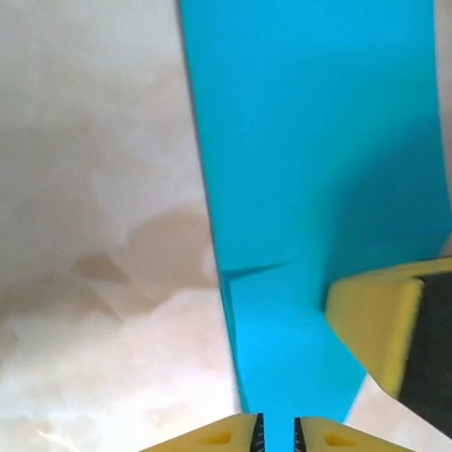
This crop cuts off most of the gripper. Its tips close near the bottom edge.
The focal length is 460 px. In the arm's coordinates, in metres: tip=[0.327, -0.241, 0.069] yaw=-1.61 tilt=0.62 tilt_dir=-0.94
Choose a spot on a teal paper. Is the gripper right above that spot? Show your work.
Teal paper: at (313, 80)
Spot straight below the gripper: (192, 366)
Gap right in the picture ≈ 0.040 m
Gap up in the picture ≈ 0.092 m
Picture right, in the arm's axes = (cos(yaw), sin(yaw)) = (cos(-1.61), sin(-1.61)) = (-0.039, -0.999)
Picture up, in the arm's axes = (-sin(yaw), cos(yaw)) = (0.999, -0.039)
Move = gap right · picture right + gap up · picture up = 0.040 · (-0.039, -0.999) + 0.092 · (0.999, -0.039) = (0.090, -0.044) m
Target = tip + move = (0.327, -0.241) + (0.090, -0.044) = (0.417, -0.285) m
Distance to move = √(0.090² + (-0.044)²) = 0.100 m
Lined up (within 0.02 m)? 0.100 ≥ 0.02, so no
